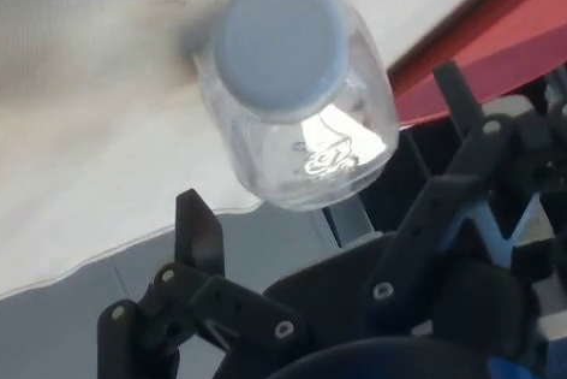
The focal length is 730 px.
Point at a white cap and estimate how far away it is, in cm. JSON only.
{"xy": [282, 34], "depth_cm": 17.3}
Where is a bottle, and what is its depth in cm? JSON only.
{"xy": [298, 96], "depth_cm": 17.5}
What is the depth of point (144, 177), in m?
0.422
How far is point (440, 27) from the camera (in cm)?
38.1
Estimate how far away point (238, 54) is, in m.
0.174
